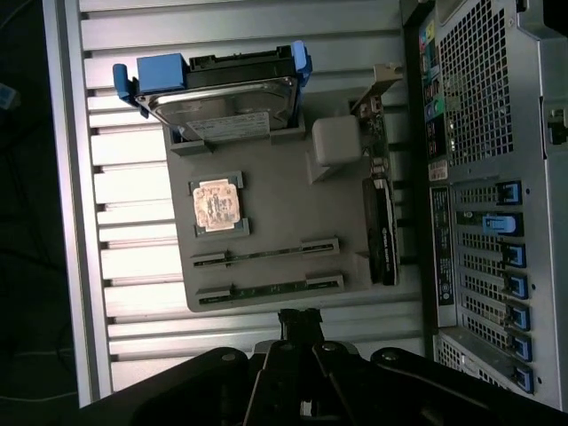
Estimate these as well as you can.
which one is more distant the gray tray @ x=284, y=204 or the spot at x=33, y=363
The spot at x=33, y=363.
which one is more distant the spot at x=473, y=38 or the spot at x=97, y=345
The spot at x=97, y=345.
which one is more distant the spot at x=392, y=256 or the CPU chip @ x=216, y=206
The CPU chip @ x=216, y=206.
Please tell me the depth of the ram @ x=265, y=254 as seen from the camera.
About 35.2 centimeters.
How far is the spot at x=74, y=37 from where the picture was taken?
About 35.8 centimeters.
